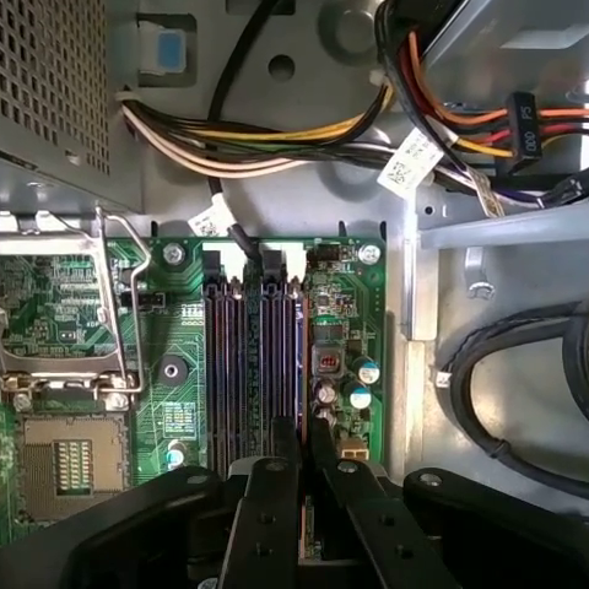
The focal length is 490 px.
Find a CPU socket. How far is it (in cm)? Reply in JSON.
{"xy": [63, 460], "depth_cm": 18.3}
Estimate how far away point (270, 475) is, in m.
0.116
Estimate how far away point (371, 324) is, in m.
0.183
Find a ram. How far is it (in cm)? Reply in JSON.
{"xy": [303, 381], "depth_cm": 17.0}
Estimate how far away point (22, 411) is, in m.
0.181
